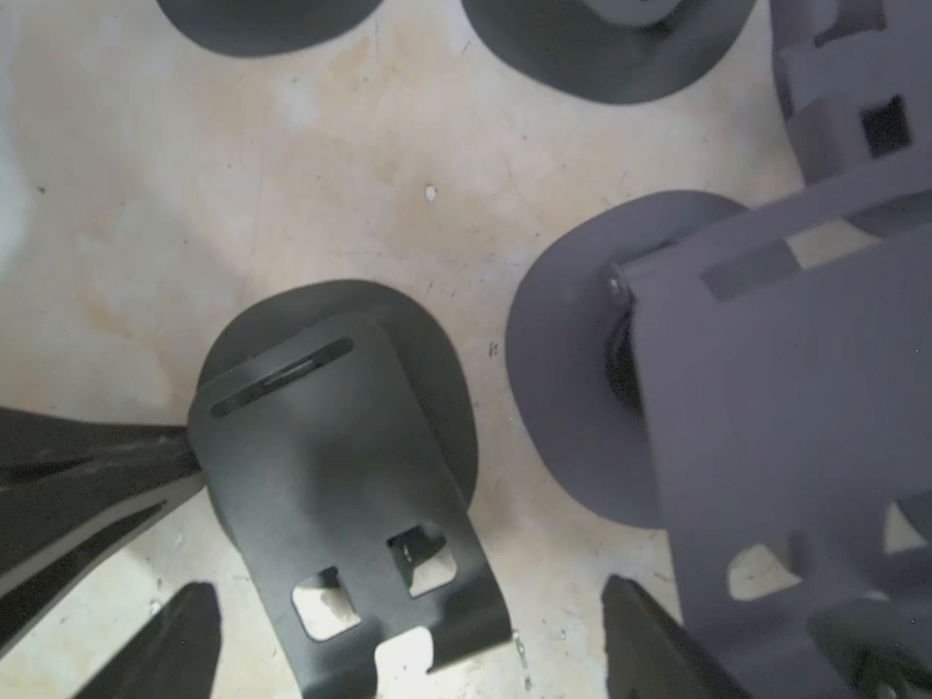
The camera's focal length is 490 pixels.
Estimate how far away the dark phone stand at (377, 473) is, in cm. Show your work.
Physical size ≈ 6.9 cm
Endpoints: (229, 538), (475, 432)
Size in the image = √((475 - 229)² + (538 - 432)²) = 268 px
Depth = focal length × physical size / size in the image = 490 × 6.9 / 268 = 12.6 cm
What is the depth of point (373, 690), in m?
0.119
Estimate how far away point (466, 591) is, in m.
0.121
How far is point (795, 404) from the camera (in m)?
0.073
